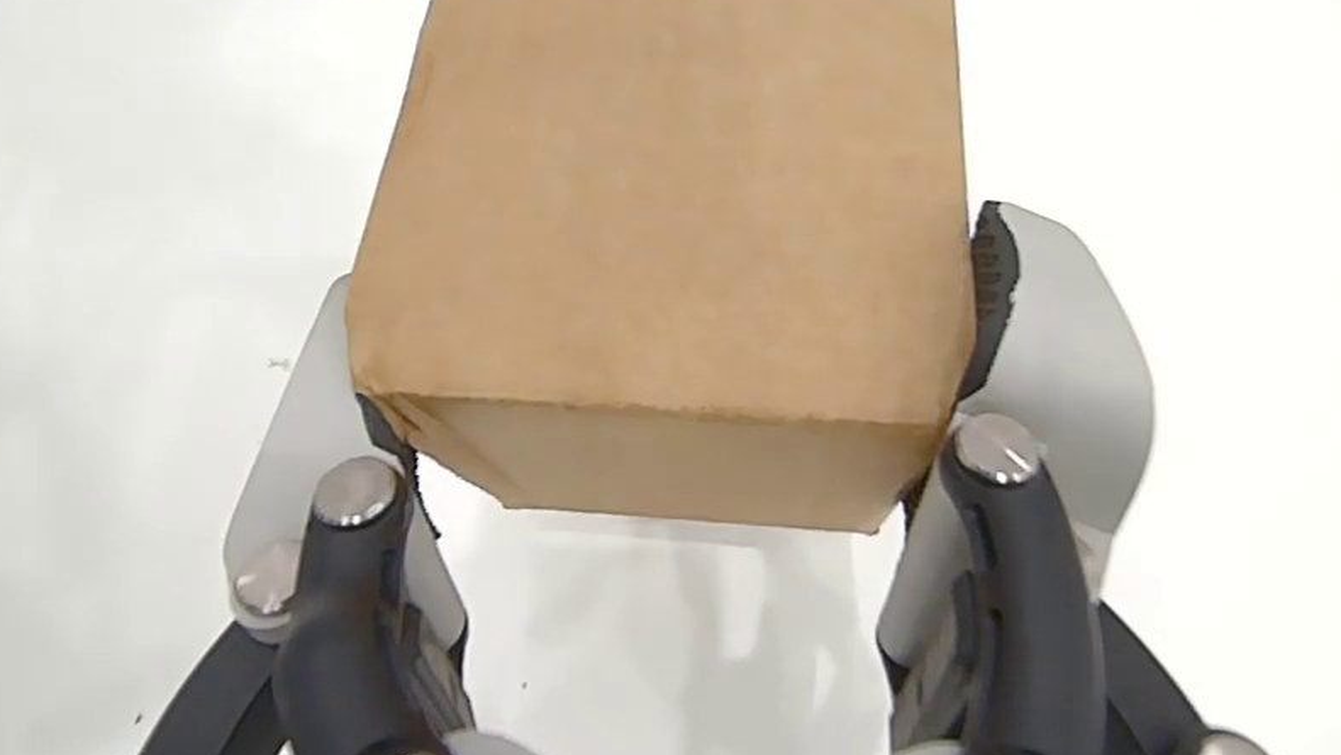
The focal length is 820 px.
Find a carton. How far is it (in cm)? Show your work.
Location: (668, 204)
Edge pixels: (369, 213), (966, 235)
Apparent size = sqrt((966 - 369)^2 + (235 - 213)^2) = 597 px
True size ≈ 7.8 cm
Distance = focal length * true size / apparent size = 820 * 7.8 / 597 = 10.7 cm
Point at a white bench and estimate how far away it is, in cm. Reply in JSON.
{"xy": [1285, 85], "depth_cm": 29.1}
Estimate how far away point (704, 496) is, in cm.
12.7
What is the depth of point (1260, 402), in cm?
23.6
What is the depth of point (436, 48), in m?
0.12
